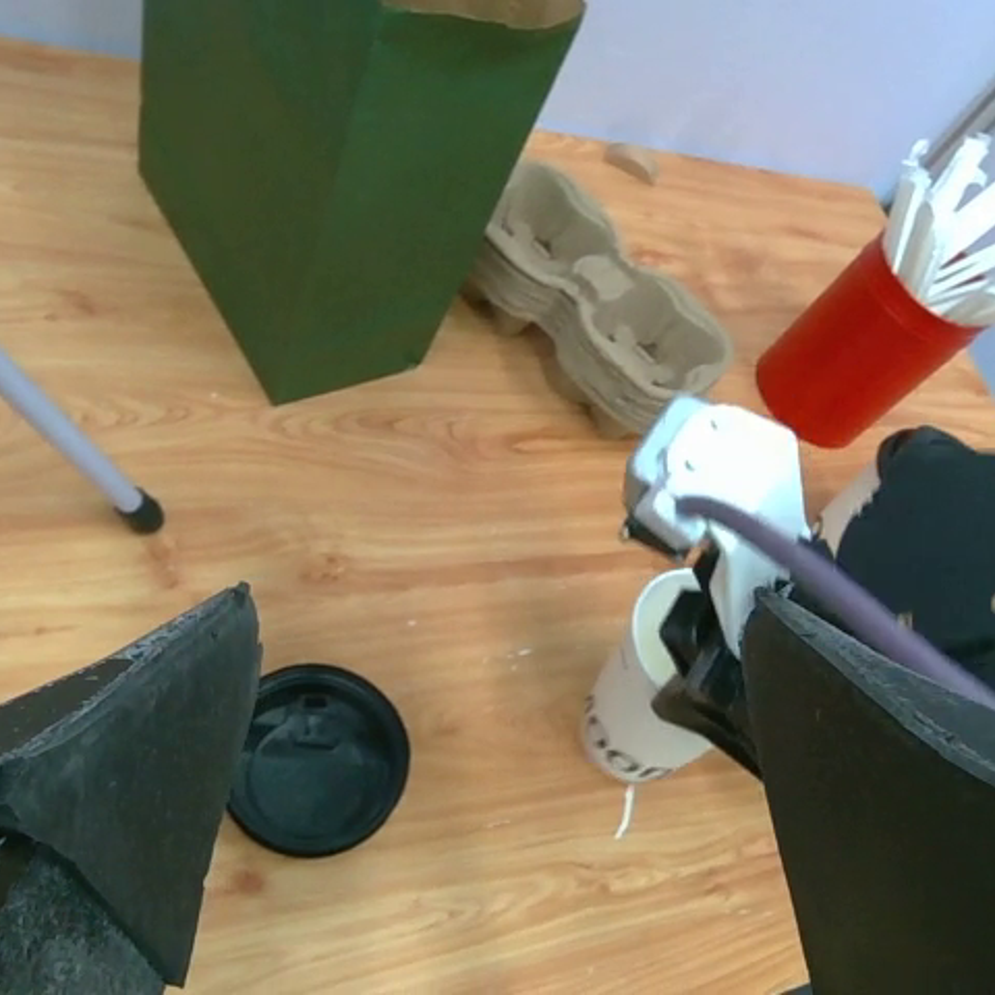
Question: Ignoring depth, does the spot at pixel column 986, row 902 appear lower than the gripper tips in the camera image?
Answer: Yes.

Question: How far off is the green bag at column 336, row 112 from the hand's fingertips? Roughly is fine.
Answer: Estimated at 31 centimetres.

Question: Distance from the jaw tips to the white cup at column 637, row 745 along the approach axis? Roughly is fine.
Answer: 12 centimetres ahead.

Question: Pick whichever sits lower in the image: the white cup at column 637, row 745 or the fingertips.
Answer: In the image, the white cup at column 637, row 745 appears lower than the fingertips.

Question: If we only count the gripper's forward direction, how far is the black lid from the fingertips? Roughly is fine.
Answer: 9 centimetres ahead.

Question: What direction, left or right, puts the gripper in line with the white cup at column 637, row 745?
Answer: The white cup at column 637, row 745? right.

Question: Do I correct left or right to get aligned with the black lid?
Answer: For the black lid, it's left.

